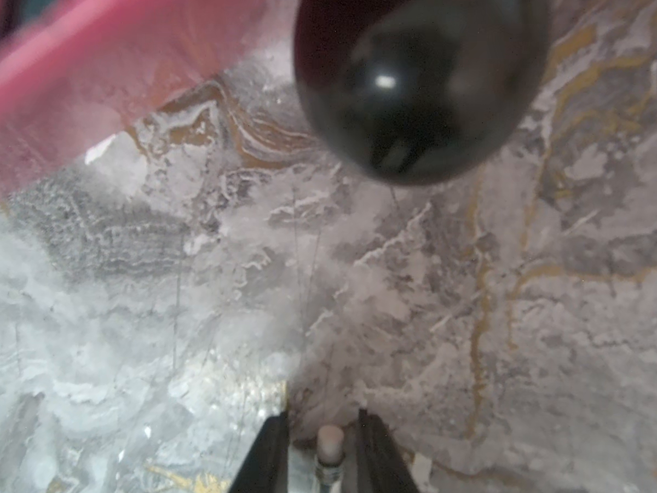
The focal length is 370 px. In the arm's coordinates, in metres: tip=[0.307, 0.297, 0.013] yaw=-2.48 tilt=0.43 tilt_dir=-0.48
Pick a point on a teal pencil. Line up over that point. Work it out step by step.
Teal pencil: at (328, 475)
Spot straight below the gripper: (330, 426)
Offset right in the image ≈ -0.001 m
Offset up in the image ≈ -0.013 m
Image right, in the arm's axes = (cos(yaw), sin(yaw)) = (cos(-2.48), sin(-2.48)) = (-0.789, -0.614)
Image up, in the arm's axes = (-sin(yaw), cos(yaw)) = (0.614, -0.789)
Move = offset right × image right + offset up × image up = -0.001 × (-0.789, -0.614) + (-0.013) × (0.614, -0.789) = (-0.007, 0.011) m
Goal = tip + move = (0.307, 0.297) + (-0.007, 0.011) = (0.300, 0.308) m
Length of the move = √((-0.007)² + 0.011²) = 0.013 m
Lined up already (within 0.02 m)? 0.013 < 0.02, so yes
